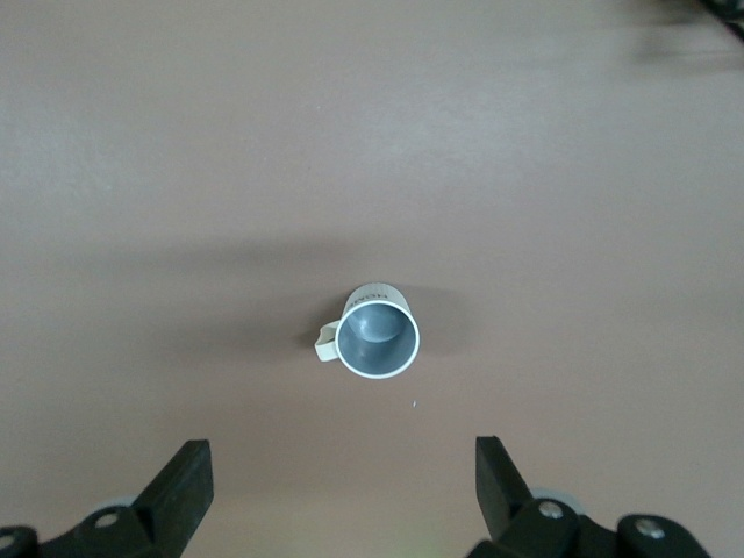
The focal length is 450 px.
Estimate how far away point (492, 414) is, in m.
0.570
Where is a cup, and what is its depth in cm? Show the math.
Location: (376, 337)
Opposite edges: (356, 373), (390, 285)
Apparent size = sqrt((390 - 356)^2 + (373 - 285)^2) = 94 px
True size: about 10.7 cm
Depth = focal length * true size / apparent size = 450 * 10.7 / 94 = 51.2 cm
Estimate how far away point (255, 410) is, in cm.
56.9
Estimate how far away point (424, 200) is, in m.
0.506
